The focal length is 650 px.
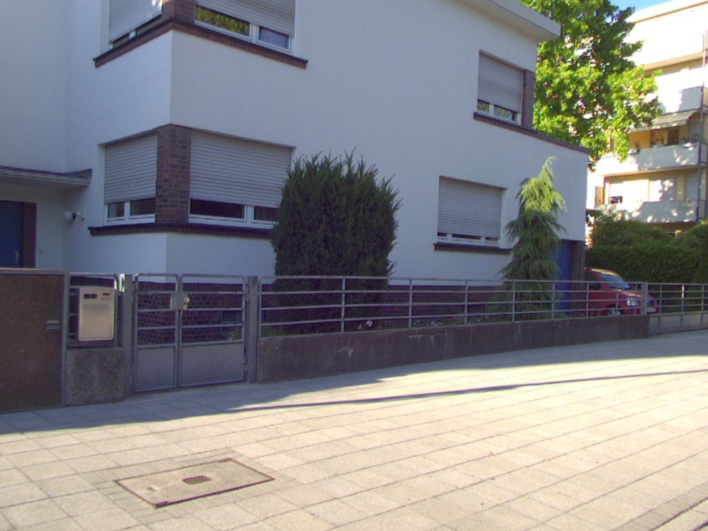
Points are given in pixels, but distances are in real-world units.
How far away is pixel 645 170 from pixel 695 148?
3.18 m

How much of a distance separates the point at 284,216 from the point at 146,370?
357 cm

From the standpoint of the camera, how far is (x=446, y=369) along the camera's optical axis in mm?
8950

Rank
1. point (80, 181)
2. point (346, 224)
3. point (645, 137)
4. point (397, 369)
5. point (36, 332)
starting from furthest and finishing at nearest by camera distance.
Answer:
point (645, 137) → point (80, 181) → point (346, 224) → point (397, 369) → point (36, 332)

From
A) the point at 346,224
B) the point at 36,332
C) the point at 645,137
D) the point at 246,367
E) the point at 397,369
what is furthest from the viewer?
the point at 645,137

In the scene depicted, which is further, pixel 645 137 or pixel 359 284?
pixel 645 137

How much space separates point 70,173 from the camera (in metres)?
12.6

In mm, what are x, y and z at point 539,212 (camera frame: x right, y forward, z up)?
(4010, 14991, 1112)

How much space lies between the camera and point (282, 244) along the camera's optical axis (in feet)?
32.3

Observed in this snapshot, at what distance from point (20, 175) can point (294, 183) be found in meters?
5.55

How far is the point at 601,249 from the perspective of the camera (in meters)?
24.2

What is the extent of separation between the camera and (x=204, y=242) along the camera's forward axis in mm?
10442

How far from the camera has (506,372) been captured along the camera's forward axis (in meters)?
9.00

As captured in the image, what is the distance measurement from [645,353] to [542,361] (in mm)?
2876

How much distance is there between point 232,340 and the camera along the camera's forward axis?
736 cm

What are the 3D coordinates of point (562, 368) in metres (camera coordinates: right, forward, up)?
(2.91, 9.68, -1.41)

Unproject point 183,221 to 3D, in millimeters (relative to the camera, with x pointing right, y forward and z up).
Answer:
(-2708, 10075, 672)

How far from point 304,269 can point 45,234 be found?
6535 mm

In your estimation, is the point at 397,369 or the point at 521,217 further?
the point at 521,217

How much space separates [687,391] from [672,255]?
15280 mm

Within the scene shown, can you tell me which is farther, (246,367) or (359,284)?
(359,284)

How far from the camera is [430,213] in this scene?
582 inches

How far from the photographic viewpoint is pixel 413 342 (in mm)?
9549
